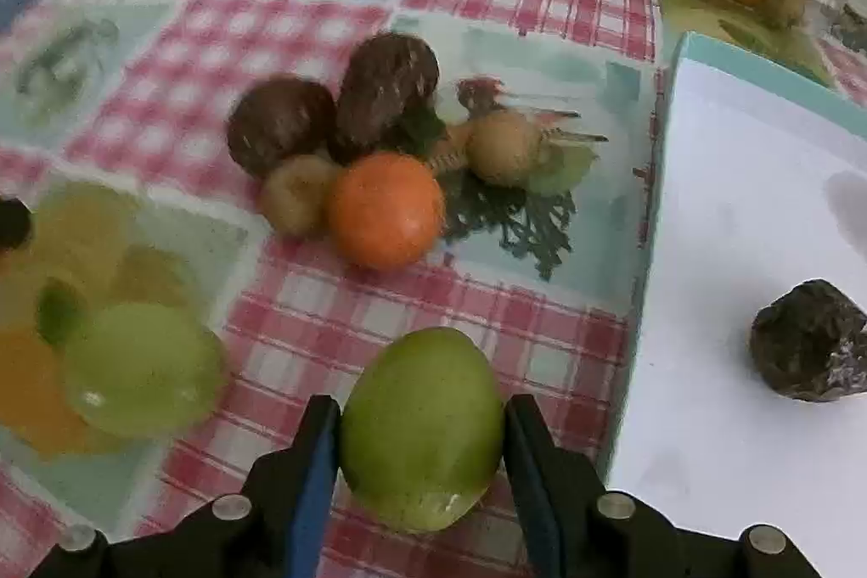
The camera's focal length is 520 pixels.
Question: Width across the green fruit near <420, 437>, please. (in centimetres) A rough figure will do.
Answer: around 3 centimetres

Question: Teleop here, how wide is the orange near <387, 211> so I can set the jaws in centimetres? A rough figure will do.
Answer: around 3 centimetres

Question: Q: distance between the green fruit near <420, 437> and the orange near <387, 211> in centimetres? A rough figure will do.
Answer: around 7 centimetres

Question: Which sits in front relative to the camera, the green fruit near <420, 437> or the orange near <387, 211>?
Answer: the green fruit

